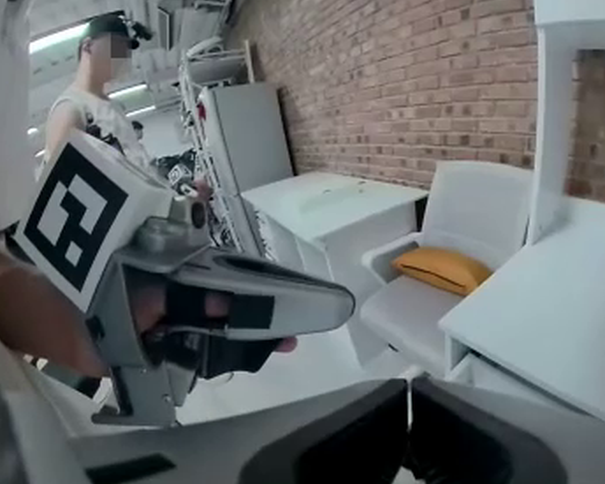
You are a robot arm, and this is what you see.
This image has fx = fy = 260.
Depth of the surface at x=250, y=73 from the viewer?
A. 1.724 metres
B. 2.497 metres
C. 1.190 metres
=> B
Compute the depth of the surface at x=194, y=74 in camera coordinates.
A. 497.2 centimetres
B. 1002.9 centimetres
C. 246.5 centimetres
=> C
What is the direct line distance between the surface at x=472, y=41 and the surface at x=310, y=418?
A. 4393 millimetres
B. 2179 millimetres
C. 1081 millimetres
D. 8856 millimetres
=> C
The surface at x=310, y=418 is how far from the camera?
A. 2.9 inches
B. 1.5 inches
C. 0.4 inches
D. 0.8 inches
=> A
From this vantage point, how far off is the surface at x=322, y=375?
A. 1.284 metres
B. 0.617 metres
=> A
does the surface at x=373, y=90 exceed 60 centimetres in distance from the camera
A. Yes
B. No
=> A
